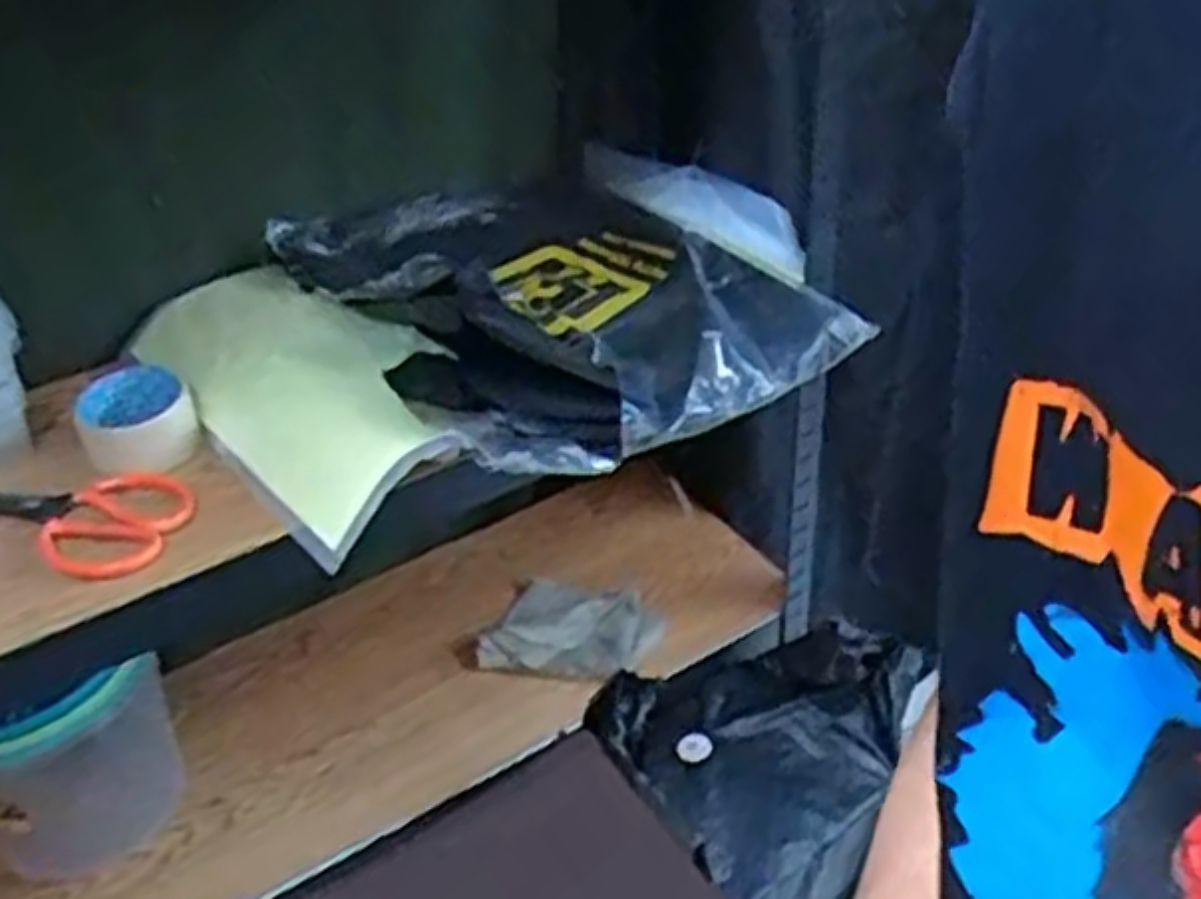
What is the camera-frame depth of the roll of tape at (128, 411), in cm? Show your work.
Opposite edges: (72, 418), (198, 418)
Real span parallel to the image plane ≈ 9.5 cm
Apparent span = 198 - 72 = 126 px
Focal length ≈ 1210 px
Distance = focal length × real span / apparent span = 1210 × 9.5 / 126 = 91.2 cm
